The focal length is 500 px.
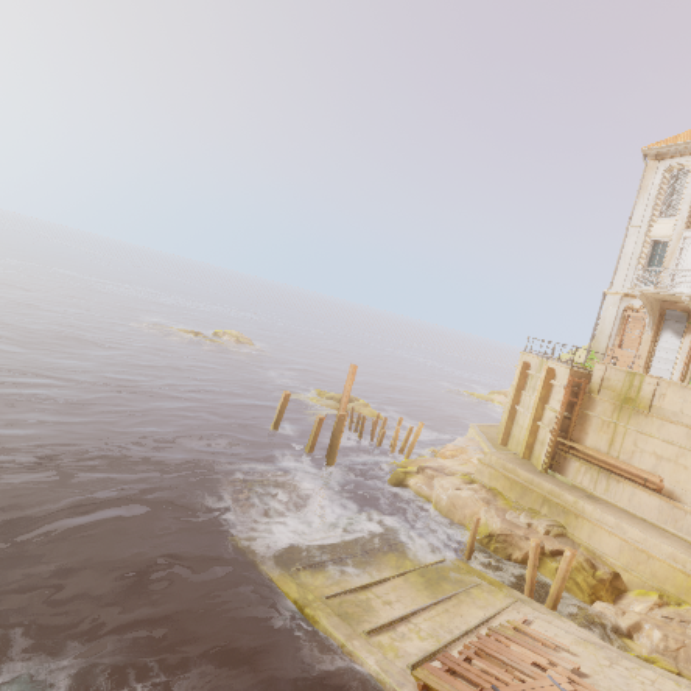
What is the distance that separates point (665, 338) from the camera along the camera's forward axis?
78.4 feet

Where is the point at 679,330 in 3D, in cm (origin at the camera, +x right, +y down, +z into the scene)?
(1690, -72, 2329)

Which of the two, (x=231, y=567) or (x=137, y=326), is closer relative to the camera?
(x=231, y=567)

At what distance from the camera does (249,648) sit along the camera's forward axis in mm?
13078

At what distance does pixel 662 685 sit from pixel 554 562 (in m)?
6.28

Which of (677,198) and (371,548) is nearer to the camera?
(371,548)

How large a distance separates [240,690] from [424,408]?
42.5 meters

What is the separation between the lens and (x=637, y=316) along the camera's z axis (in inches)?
1009

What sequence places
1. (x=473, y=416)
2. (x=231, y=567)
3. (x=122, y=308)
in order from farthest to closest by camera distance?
(x=122, y=308) > (x=473, y=416) > (x=231, y=567)

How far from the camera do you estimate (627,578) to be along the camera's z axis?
17.3 m

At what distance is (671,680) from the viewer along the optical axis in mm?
12300

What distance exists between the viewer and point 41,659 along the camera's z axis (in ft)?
38.7

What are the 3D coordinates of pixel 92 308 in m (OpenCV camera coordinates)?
(-30.13, -4.44, 64.56)

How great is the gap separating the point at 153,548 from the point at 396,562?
26.0ft

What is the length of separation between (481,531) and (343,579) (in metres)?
7.51

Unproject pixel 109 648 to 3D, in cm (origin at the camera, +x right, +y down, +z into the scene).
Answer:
(-539, 708, 1249)

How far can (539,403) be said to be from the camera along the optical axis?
78.7 ft

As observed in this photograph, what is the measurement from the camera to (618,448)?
2027cm

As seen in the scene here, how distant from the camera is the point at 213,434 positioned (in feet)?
95.2

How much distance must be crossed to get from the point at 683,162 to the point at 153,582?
30.3 metres

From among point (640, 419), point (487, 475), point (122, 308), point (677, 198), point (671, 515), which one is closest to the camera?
point (671, 515)

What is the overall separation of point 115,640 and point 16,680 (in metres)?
2.09

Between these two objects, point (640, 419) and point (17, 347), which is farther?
point (17, 347)
